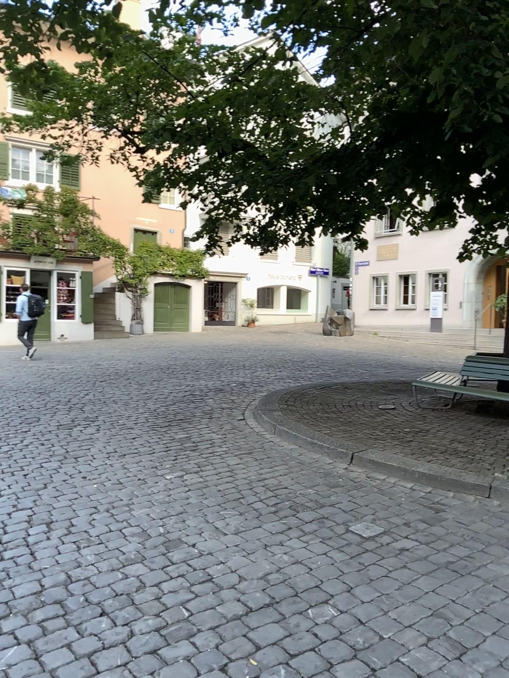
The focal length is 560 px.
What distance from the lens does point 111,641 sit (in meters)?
2.38

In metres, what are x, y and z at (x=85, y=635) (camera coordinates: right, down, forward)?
(-0.73, 1.29, 2.42)

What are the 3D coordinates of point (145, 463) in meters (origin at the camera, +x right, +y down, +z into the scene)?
(-0.94, 1.08, 4.81)

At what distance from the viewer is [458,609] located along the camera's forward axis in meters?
2.64

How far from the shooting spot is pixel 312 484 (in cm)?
434

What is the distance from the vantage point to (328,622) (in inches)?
99.1

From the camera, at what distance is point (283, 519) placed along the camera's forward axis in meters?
3.68

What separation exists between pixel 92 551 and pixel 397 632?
5.61 feet

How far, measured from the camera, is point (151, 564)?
303cm

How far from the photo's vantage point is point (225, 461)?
4.92m

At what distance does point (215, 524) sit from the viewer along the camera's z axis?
3568 mm

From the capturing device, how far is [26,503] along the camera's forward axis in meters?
3.92

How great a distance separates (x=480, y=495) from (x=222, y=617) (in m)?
2.39

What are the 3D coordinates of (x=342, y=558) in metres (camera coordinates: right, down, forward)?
(0.48, 1.23, 3.12)
